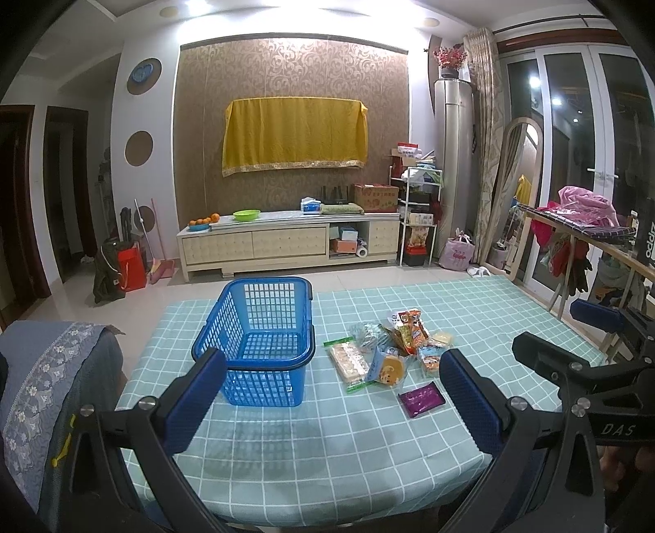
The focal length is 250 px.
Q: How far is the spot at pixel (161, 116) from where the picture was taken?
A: Approx. 1.38 m.
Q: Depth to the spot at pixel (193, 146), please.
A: Approx. 1.60 m.
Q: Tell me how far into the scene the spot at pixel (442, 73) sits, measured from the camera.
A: Approx. 1.52 m.
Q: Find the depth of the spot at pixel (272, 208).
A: Approx. 1.98 m.
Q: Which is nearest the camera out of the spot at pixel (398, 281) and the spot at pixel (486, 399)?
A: The spot at pixel (486, 399).
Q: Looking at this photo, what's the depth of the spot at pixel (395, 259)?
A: Approx. 2.05 m.
